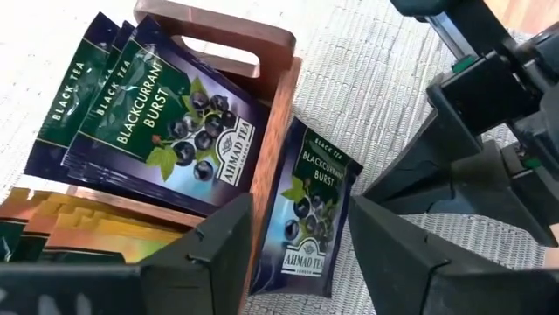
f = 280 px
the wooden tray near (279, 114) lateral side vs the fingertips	left
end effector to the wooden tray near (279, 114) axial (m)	0.025
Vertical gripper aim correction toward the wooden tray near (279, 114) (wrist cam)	up
